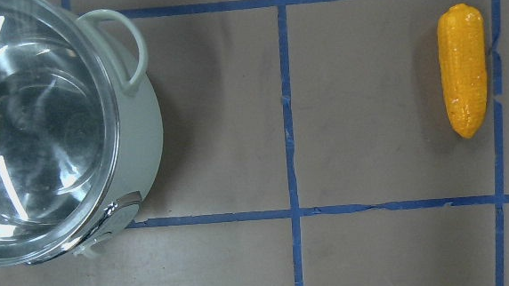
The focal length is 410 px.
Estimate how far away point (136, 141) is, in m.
0.38
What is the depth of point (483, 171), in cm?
47.2
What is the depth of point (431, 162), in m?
0.47
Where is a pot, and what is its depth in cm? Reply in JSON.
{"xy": [77, 121], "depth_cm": 43.6}
